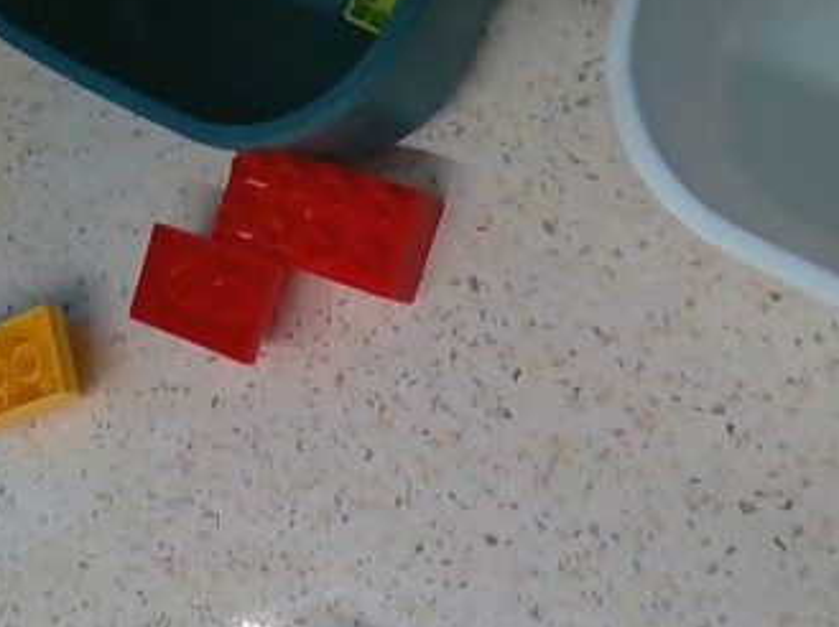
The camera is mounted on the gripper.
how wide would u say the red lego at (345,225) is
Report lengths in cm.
Around 3.0 centimeters.
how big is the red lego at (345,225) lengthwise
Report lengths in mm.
Around 65 millimeters.
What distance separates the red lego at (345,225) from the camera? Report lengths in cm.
Around 28.7 centimeters.
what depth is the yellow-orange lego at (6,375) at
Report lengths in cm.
Around 34.7 centimeters.
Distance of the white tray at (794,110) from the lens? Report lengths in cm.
Around 24.8 centimeters.
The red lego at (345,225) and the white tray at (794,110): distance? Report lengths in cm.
Around 12.1 centimeters.
